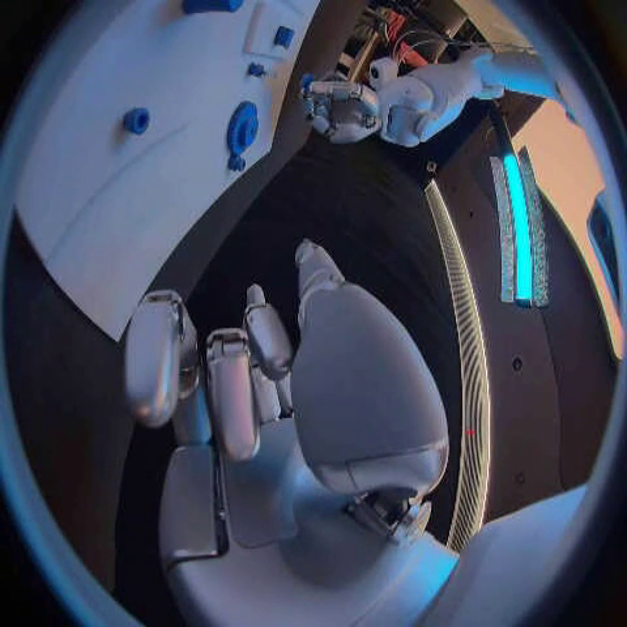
<question>Is pixel column 372, row 251 farther from the camera than pixel column 434, row 207? Return JSON.</question>
<answer>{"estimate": false}</answer>
<question>Quick one: depth of pixel column 435, row 361 in millimetres? No need to be exact. Return JSON.</question>
<answer>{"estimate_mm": 885}</answer>
<question>How far from pixel column 372, row 251 is pixel column 216, row 190 in millimetres? No need to be exact. Return JSON.</question>
<answer>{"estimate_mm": 923}</answer>
<question>How far does pixel column 406, row 192 lie from the point of view of this shot in millimetres? No need to be exact. Return JSON.</question>
<answer>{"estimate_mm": 1531}</answer>
<question>pixel column 337, row 195 or pixel column 216, row 190 nearer to camera
Return JSON.</question>
<answer>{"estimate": "pixel column 216, row 190"}</answer>
